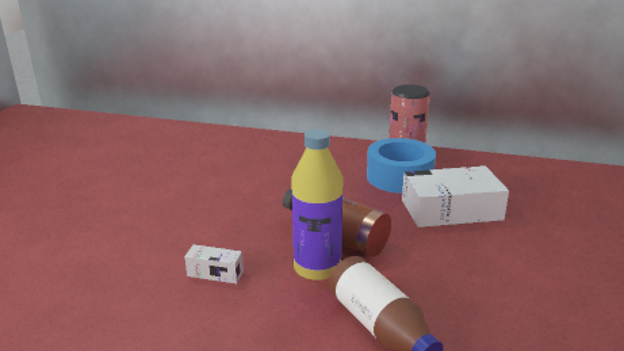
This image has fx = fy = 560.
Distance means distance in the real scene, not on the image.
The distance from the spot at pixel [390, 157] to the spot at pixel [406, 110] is 8.6 cm.
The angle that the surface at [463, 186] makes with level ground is 1°.
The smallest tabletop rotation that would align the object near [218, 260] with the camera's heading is 77°.
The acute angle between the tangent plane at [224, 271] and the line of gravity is 0°.
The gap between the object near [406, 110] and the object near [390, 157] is 0.9 cm.
